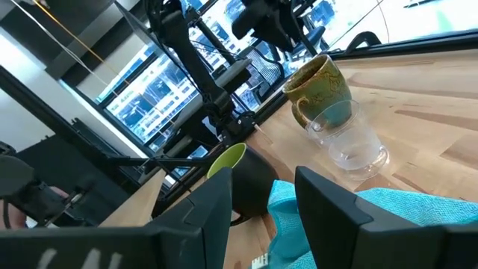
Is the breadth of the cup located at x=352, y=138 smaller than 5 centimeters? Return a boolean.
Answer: False
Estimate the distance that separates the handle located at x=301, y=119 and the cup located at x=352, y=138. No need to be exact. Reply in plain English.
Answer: It's about 12 centimeters.
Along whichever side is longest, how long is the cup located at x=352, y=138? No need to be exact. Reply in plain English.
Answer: Roughly 11 centimeters.
